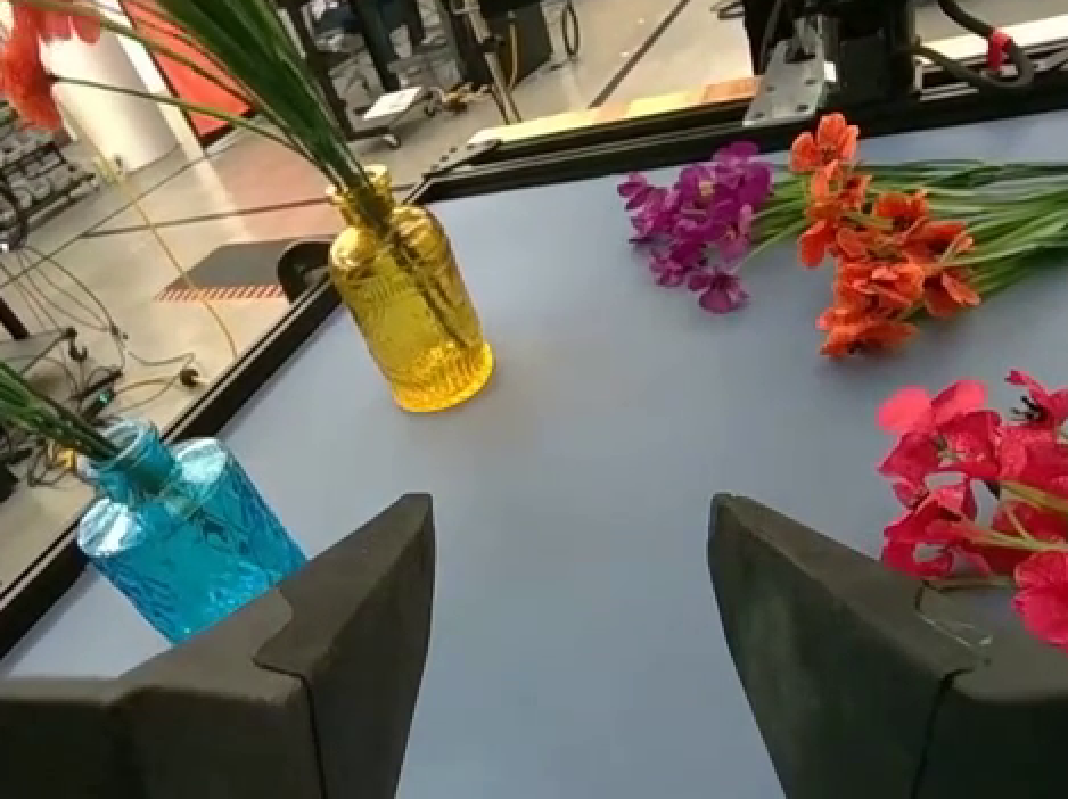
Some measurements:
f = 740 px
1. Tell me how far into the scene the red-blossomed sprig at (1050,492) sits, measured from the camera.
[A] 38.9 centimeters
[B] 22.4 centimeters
B
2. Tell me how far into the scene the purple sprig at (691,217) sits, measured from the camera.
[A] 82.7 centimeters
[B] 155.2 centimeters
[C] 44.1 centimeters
C
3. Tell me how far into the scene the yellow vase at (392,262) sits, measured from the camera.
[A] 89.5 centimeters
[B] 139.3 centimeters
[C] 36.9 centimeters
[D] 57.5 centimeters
C
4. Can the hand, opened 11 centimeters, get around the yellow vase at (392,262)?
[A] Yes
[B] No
A
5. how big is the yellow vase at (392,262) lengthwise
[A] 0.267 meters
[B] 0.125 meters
B
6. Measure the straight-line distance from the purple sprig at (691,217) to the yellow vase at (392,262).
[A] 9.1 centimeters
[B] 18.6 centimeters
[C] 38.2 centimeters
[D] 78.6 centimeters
B
